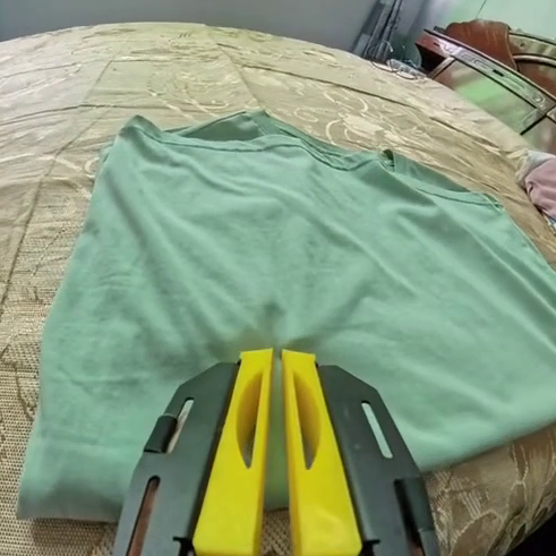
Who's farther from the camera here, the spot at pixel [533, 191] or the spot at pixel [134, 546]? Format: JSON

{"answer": "spot at pixel [533, 191]"}

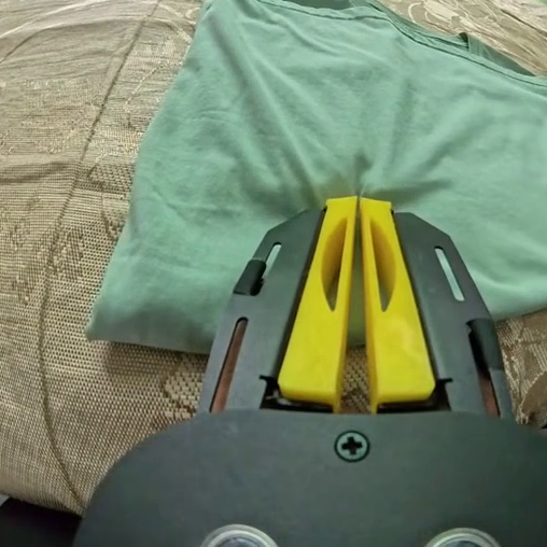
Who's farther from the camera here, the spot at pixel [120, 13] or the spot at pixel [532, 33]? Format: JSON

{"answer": "spot at pixel [532, 33]"}

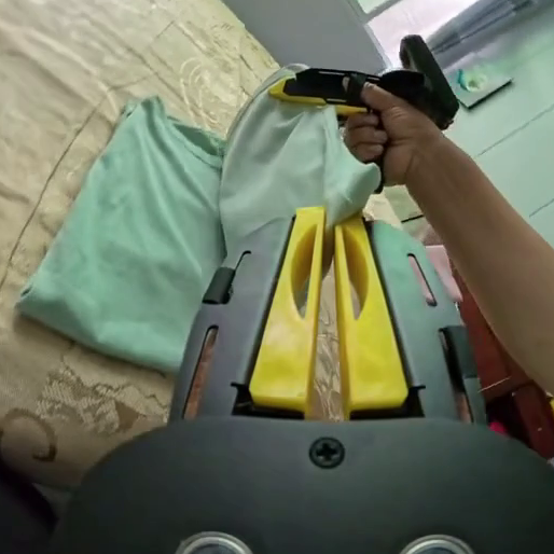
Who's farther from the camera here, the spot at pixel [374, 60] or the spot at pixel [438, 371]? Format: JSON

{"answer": "spot at pixel [374, 60]"}

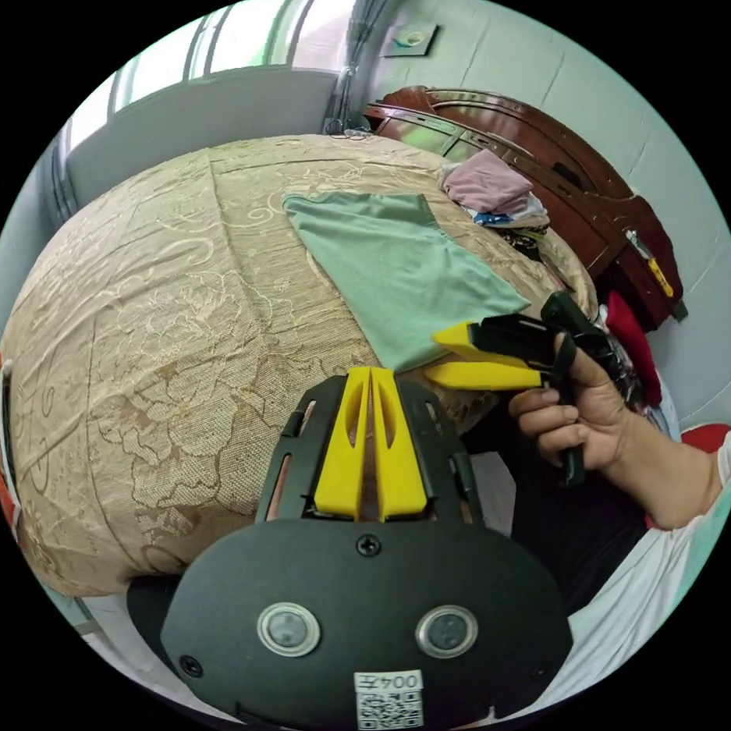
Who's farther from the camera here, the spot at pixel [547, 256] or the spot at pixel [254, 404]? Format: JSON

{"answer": "spot at pixel [547, 256]"}

